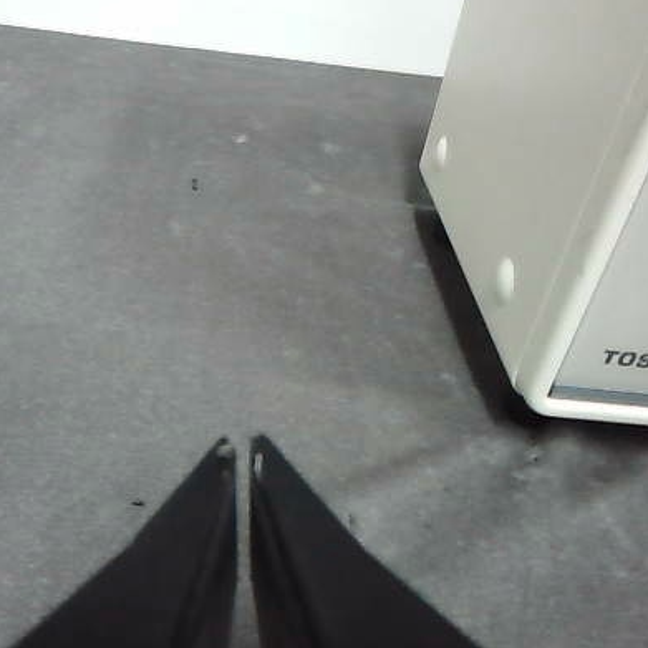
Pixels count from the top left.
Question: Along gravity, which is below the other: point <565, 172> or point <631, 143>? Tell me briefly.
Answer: Point <565, 172> is lower.

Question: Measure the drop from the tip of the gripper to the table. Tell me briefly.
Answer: The drop is 11.6 cm.

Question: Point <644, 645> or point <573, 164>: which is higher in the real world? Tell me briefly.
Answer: It's point <573, 164>.

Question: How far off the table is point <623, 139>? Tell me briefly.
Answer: Its height is 13.1 cm.

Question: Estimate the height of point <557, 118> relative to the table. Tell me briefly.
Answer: It's 12.0 cm up.

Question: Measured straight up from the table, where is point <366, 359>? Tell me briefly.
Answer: Its height is 0.0 cm.

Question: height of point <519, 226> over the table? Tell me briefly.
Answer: Its height is 7.6 cm.

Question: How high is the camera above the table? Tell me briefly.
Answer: The camera is at 20.8 cm.

